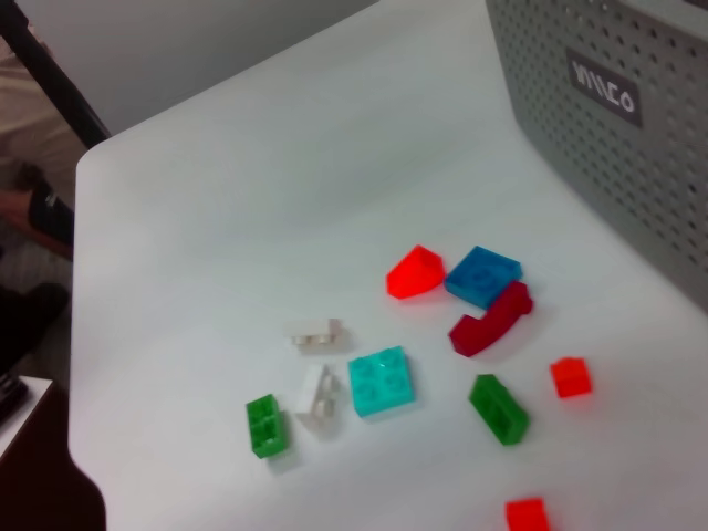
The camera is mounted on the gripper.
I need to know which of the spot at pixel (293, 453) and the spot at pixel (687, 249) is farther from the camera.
That would be the spot at pixel (293, 453).
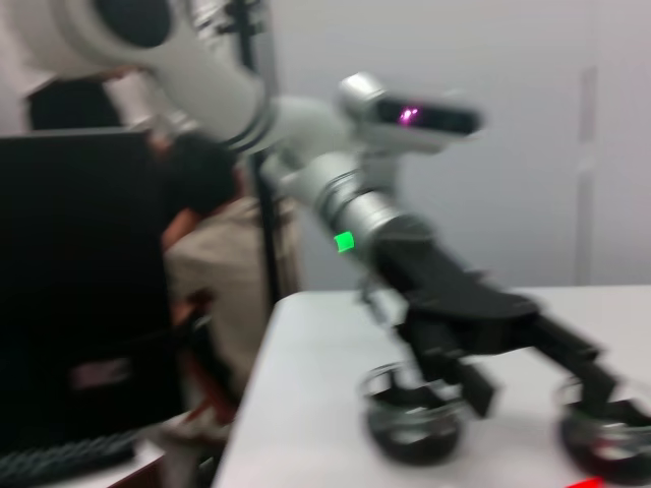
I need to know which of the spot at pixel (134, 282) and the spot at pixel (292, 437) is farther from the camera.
That would be the spot at pixel (134, 282).
